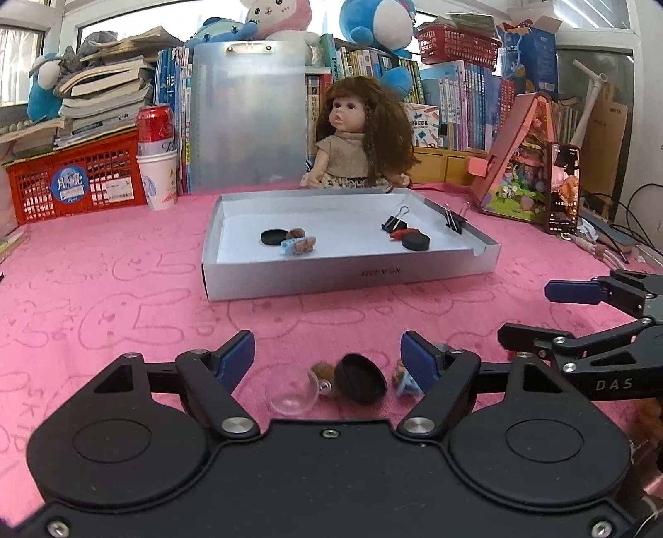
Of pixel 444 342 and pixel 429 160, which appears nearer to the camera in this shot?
pixel 444 342

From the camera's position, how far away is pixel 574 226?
44.5 cm

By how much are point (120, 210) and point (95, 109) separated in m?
0.210

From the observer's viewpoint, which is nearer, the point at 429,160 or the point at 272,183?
the point at 272,183

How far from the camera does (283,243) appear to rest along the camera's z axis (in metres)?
0.331

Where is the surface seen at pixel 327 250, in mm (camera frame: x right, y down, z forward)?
(-3, -12, 349)

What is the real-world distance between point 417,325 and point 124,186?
567mm

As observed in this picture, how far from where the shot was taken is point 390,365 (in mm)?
198

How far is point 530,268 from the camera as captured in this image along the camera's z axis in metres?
0.335

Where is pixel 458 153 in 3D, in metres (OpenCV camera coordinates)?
(0.303, -0.253, 0.653)

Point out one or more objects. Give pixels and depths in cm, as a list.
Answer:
- nearby silver tray (348,275): 26.7 cm
- pink worktop (124,265): 29.8 cm

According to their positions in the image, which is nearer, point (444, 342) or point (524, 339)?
point (524, 339)

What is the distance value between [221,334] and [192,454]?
0.582ft

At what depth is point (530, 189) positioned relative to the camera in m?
0.484

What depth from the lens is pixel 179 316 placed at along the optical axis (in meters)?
0.229

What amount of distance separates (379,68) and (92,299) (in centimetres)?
68.8

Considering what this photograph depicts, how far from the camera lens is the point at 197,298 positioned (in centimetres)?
25.3

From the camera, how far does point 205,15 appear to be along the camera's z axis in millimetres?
570
